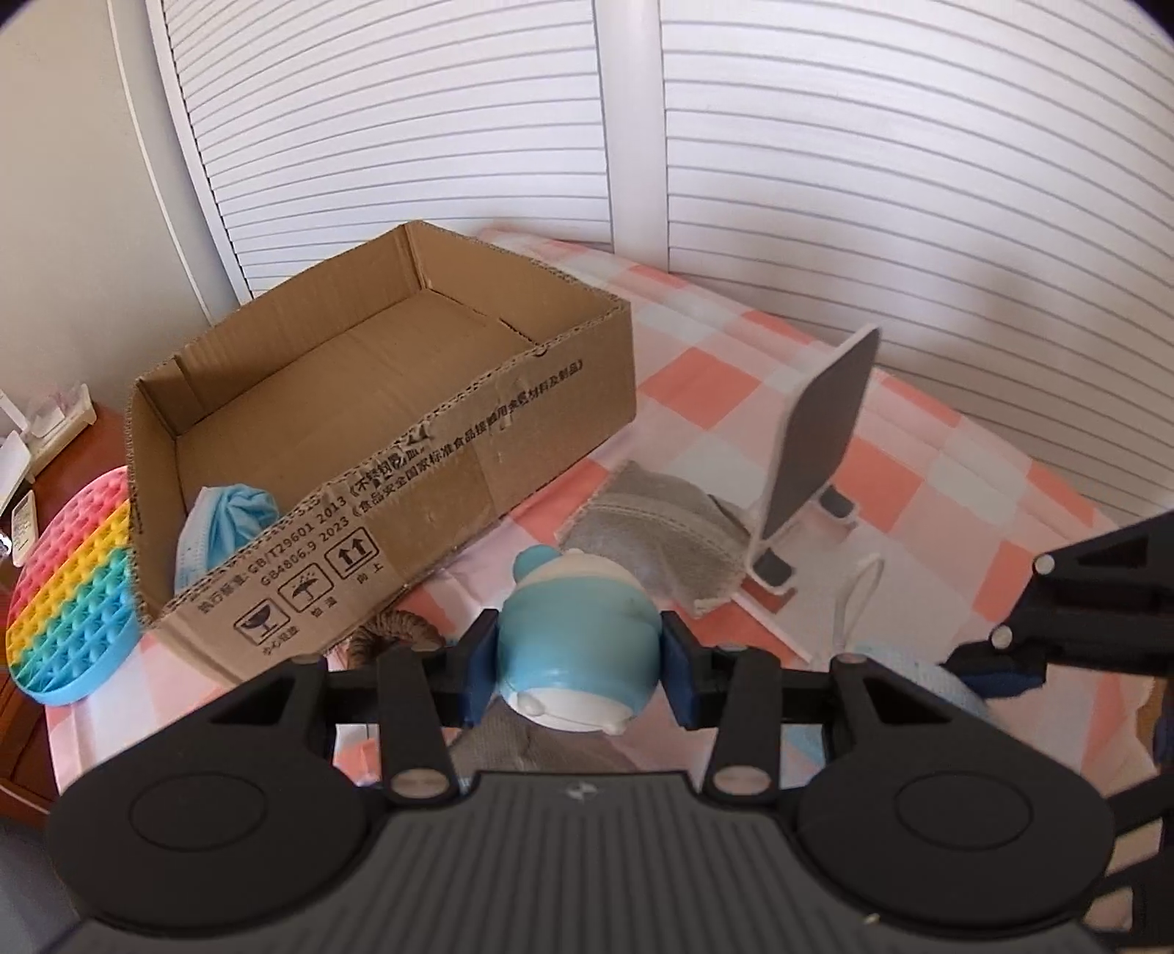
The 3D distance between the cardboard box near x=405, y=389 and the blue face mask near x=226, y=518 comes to fifteen centimetres.
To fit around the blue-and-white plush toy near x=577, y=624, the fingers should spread four centimetres.
